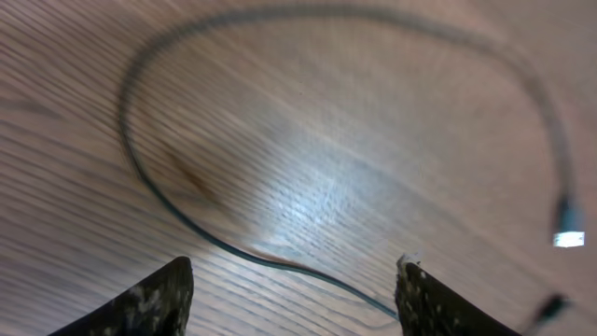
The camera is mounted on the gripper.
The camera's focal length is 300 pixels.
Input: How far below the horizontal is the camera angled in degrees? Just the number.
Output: 74
